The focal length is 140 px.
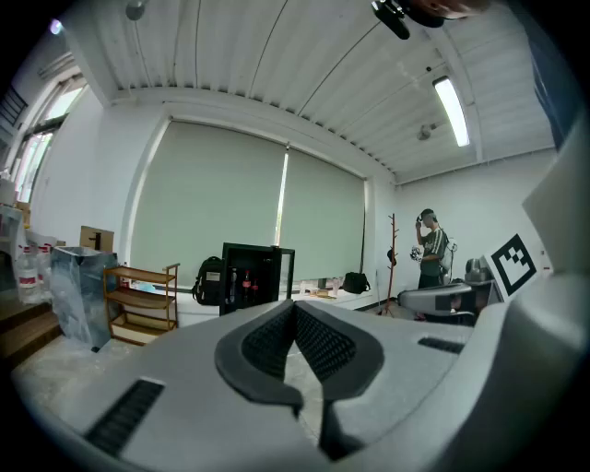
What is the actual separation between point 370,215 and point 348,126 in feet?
5.45

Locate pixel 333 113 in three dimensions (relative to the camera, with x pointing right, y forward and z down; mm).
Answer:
(571, 1601, -1734)

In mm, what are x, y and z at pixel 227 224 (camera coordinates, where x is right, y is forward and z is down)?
(-780, 1543, -109)

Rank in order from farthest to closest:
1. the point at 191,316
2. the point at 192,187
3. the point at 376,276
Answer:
the point at 376,276
the point at 192,187
the point at 191,316

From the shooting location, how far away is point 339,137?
81.53 inches

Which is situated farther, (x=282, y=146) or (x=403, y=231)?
(x=403, y=231)

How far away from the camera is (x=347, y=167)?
242.6 cm

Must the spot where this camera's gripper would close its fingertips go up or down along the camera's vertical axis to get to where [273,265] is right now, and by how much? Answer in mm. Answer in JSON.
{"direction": "down", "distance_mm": 179}

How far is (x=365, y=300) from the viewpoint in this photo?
220.1 centimetres

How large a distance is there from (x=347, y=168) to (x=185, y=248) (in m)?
2.88

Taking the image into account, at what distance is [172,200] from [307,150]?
2027mm

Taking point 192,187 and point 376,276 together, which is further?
point 376,276

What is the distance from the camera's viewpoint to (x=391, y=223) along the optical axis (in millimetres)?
2671

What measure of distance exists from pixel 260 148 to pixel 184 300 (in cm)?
213.9

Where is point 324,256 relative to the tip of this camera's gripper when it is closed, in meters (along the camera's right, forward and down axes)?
(0.483, 2.026, 0.309)

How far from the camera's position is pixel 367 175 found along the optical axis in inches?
103.07

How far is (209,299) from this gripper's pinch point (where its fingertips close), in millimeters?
1518

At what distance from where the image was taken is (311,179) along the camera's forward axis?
82.83 inches

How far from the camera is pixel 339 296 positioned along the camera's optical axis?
6.408ft

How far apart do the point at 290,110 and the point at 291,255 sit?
2.02 meters

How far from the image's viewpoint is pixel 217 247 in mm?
1478

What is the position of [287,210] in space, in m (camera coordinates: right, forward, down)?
(-0.089, 1.890, -0.318)

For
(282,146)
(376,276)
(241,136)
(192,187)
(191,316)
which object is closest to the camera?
(191,316)

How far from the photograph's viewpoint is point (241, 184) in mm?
1635

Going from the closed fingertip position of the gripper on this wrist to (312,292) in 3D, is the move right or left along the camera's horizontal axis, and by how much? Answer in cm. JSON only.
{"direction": "right", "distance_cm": 28.0}

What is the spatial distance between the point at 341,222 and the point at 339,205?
31.0cm

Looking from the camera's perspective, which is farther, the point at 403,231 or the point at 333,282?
the point at 403,231
